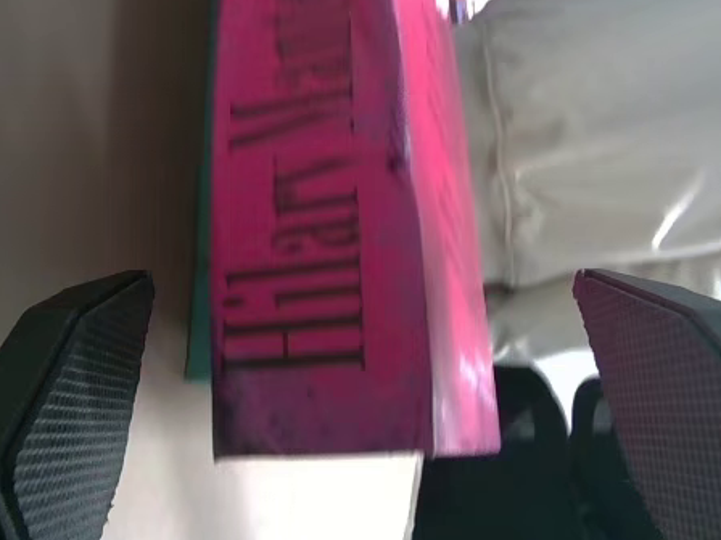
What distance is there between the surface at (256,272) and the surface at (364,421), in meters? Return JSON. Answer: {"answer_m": 0.026}
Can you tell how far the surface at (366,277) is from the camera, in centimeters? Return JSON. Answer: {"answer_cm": 8.6}
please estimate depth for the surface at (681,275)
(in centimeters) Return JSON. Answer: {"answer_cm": 65.5}
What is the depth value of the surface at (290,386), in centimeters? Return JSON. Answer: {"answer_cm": 8.5}
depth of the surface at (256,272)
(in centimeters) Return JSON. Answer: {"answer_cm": 9.0}
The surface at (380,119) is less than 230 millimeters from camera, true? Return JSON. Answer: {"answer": true}
